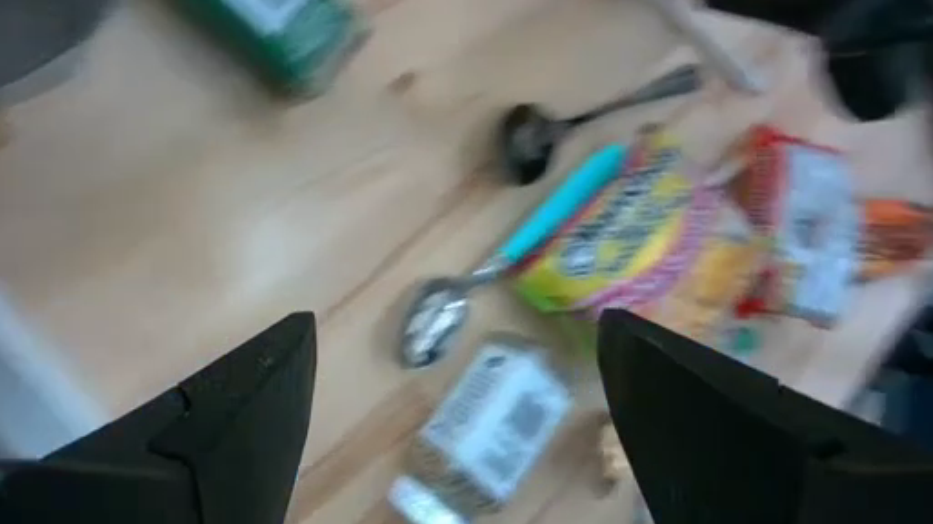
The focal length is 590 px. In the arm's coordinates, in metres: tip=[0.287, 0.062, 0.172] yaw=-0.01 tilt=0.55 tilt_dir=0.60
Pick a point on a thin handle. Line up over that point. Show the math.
Thin handle: pixel (673, 6)
Where the gripper would land: (249, 258)
Offset right in the picture ≈ 0.283 m
Offset up in the picture ≈ 0.159 m
Picture right, in the arm's axes = (cos(yaw), sin(yaw)) = (cos(-0.01), sin(-0.01)) = (1.000, -0.010)
Picture up, in the arm's axes = (-sin(yaw), cos(yaw)) = (0.010, 1.000)
Move = offset right × picture right + offset up × picture up = 0.283 × (1.000, -0.010) + 0.159 × (0.010, 1.000) = (0.285, 0.156) m
Goal = tip + move = (0.287, 0.062) + (0.285, 0.156) = (0.572, 0.218) m
Length of the move = √(0.285² + 0.156²) = 0.325 m
Lined up to begin with (within 0.02 m)? 0.325 ≥ 0.02, so no
